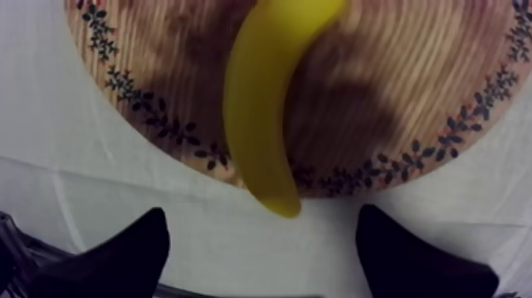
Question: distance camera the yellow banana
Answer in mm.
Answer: The yellow banana lies at roughly 132 millimetres from the camera.

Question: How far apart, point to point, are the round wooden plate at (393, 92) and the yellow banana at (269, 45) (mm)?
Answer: Straight-line distance, the round wooden plate at (393, 92) to the yellow banana at (269, 45): 80 millimetres.

